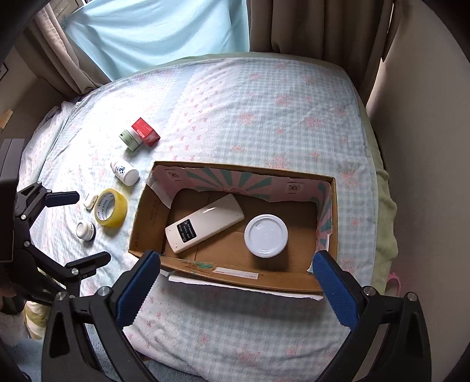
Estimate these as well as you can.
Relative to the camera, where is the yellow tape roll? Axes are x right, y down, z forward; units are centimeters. (-33.7, -0.8, 40.2)
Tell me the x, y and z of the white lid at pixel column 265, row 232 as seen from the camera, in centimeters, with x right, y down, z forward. (4.6, 5.0, 27.6)
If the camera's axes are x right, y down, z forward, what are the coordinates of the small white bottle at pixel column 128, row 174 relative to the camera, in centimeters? (-26.3, -6.5, 38.3)
